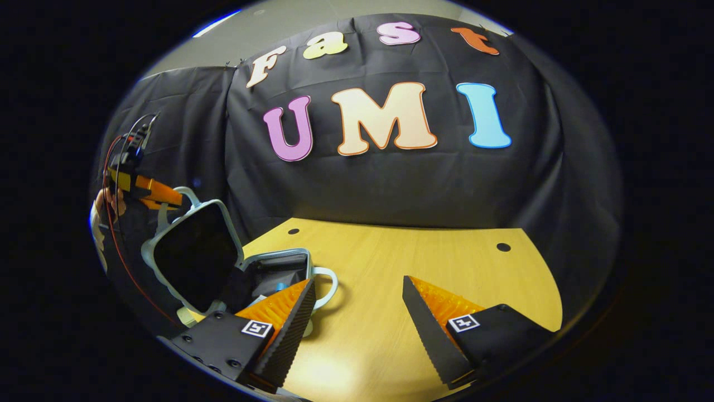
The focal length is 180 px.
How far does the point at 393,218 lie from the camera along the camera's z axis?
70.8cm

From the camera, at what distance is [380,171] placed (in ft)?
2.17

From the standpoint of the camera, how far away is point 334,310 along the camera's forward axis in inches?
14.08

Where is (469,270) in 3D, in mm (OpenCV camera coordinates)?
(320, 205, 401)

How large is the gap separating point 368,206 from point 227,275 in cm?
58.2

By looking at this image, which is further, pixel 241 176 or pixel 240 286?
pixel 241 176

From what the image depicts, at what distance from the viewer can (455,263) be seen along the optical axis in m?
0.44

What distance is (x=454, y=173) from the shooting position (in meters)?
0.56

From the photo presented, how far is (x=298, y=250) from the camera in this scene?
50.2 centimetres

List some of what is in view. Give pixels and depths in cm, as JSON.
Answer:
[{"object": "light wooden table", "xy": [424, 268], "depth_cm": 45.9}]

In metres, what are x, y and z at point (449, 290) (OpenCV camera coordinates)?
(0.233, 0.236, 0.357)

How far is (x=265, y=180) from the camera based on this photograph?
881 millimetres

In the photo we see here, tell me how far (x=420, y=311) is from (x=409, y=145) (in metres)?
0.61

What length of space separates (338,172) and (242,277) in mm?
565

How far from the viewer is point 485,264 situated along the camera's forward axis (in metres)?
0.40

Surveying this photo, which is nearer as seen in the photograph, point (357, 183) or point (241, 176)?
point (357, 183)

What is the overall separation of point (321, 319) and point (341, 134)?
70.6 centimetres

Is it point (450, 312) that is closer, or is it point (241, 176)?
point (450, 312)
